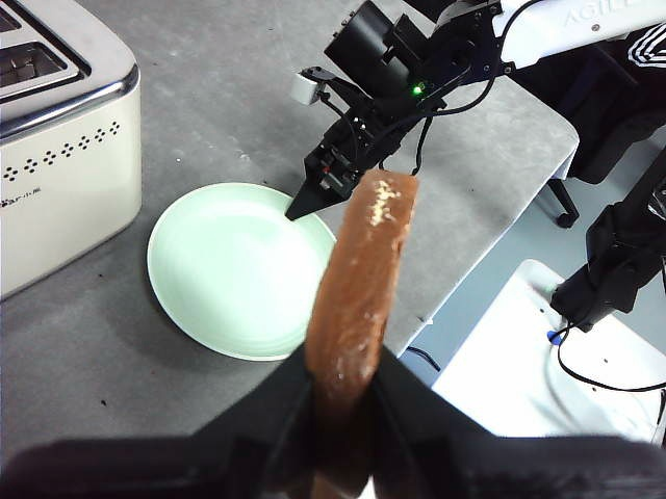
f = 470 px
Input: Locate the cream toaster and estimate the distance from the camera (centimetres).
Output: (52, 156), 33.0 cm
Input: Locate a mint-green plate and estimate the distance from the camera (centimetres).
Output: (234, 270), 48.3 cm
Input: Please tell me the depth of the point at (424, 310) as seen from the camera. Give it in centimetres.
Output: It's roughly 53.2 cm from the lens.
